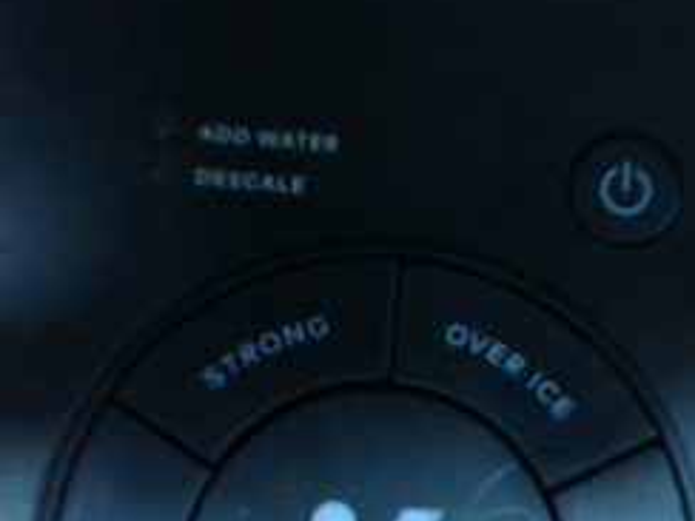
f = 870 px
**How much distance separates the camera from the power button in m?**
0.094

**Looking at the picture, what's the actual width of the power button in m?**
0.011

